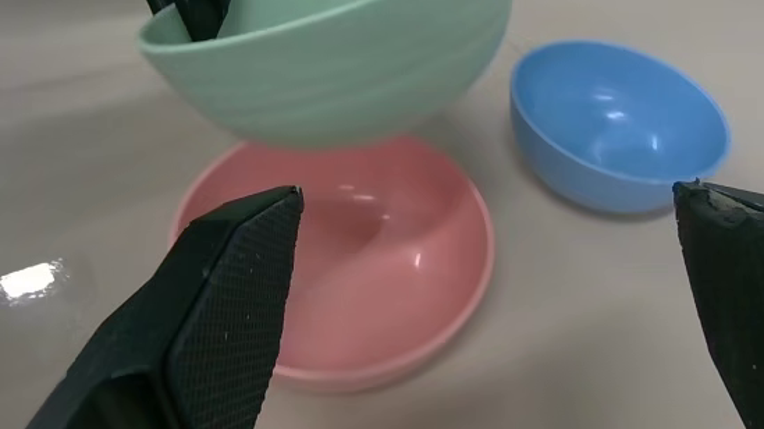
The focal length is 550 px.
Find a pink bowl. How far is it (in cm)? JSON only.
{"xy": [394, 261], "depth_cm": 27.3}
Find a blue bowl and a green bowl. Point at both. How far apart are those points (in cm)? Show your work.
Blue bowl: at (614, 127), depth ≈ 37.0 cm
Green bowl: at (356, 34), depth ≈ 14.7 cm
Offset in the image plane ≈ 14.2 cm
Depth offset = 37.0 − 14.7 = 22.3 cm
Total distance = √(offset in the image plane² + depth offset²) = √(14.2² + 22.3²) = 26.4 cm
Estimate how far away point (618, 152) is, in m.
0.362
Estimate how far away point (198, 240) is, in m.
0.074
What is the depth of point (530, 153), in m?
0.300
